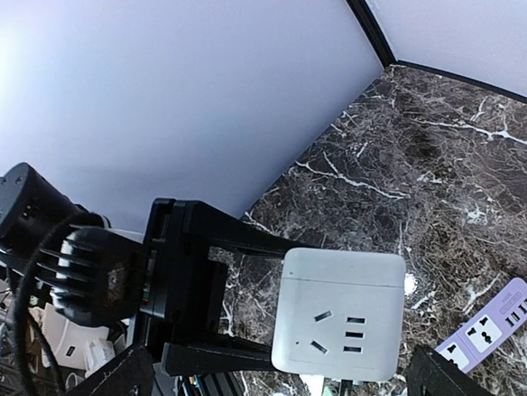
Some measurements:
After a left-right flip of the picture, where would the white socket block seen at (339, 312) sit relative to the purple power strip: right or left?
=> right
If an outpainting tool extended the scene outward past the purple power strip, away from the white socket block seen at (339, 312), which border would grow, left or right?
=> right
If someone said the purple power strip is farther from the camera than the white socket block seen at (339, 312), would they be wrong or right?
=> right
